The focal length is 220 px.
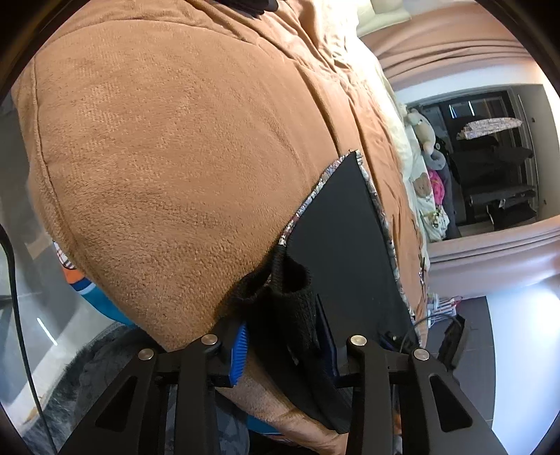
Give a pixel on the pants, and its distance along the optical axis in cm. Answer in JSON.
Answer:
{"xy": [293, 318], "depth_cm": 9.6}

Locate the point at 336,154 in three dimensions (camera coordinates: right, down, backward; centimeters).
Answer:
(8.4, -13.2, -29.9)

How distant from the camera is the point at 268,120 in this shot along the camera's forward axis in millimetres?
184

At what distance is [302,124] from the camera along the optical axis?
0.237 m

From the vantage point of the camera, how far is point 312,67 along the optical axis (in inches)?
13.59

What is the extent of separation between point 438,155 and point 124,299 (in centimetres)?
205.9

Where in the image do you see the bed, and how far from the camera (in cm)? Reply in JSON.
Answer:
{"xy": [168, 140], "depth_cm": 10.2}

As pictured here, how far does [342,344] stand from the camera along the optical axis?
0.075 meters

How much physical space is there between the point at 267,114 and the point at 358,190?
0.601 feet

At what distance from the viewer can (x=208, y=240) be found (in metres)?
0.116

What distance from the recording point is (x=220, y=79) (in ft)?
0.463

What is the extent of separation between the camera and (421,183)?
4.699 ft

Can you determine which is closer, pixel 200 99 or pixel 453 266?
pixel 200 99

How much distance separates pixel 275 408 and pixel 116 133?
0.206m

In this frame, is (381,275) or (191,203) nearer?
(191,203)

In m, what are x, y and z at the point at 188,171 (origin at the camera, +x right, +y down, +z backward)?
(-0.053, -0.041, -0.111)

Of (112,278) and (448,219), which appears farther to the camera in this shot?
(448,219)

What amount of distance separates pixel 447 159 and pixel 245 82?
2278 millimetres

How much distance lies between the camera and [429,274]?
1590 mm
